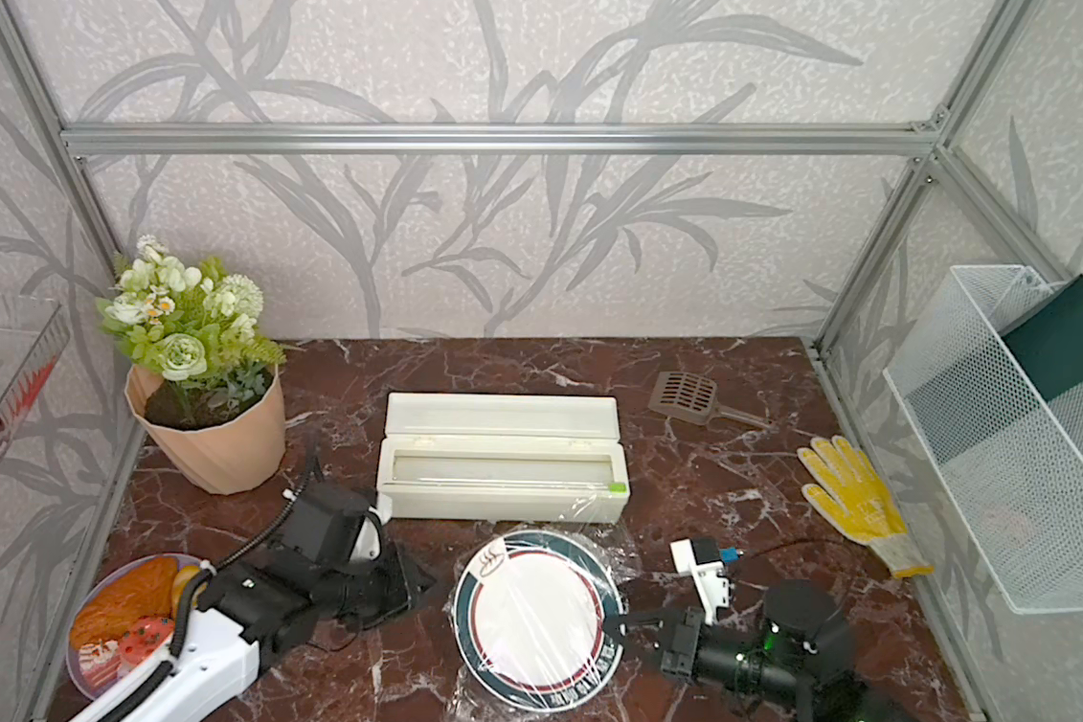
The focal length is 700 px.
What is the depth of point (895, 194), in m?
1.040
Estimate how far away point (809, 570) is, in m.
0.962
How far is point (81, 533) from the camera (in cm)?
105.1
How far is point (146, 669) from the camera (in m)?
0.501
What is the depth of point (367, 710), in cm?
84.3
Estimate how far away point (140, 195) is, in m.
1.047
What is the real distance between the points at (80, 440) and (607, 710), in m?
0.834
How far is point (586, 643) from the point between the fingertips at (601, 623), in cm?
2.5
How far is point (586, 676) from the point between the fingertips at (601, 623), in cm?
5.6
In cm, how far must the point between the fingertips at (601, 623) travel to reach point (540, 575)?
7.9
